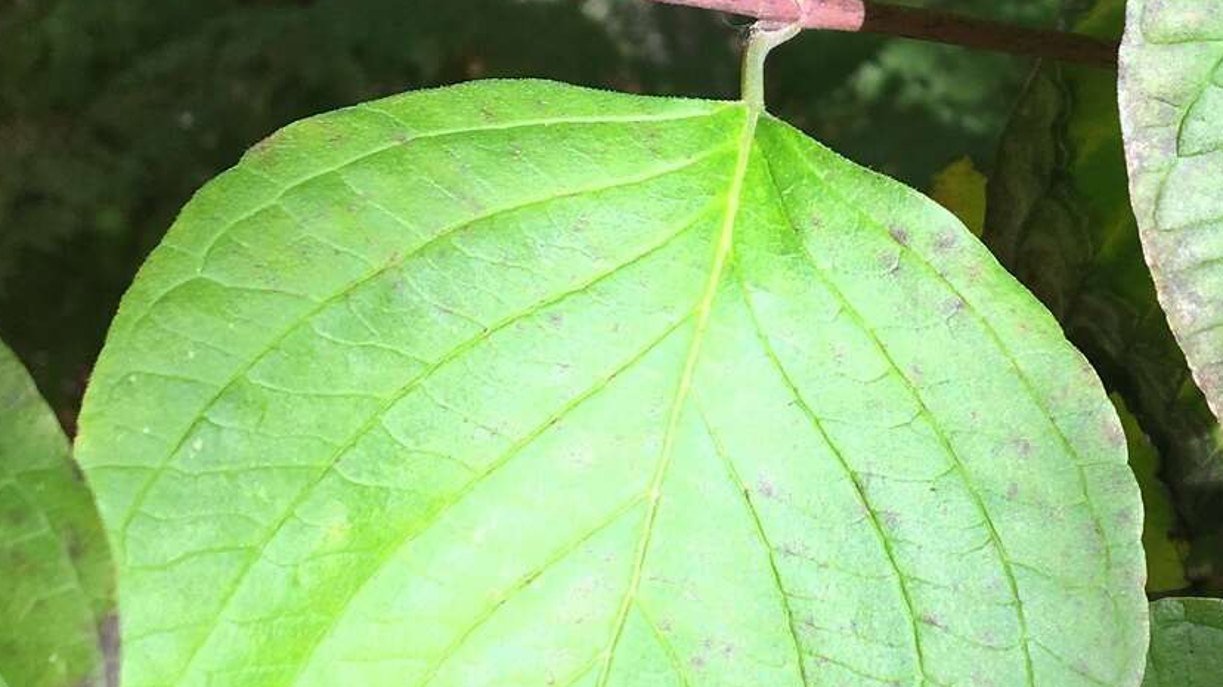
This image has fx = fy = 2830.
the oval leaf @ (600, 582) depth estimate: 11.4 inches
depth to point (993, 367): 11.5 inches
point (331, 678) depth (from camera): 11.2 inches
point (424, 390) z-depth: 11.4 inches
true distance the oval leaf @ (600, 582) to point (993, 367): 1.8 inches
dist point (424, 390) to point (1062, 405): 2.6 inches
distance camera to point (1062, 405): 11.5 inches
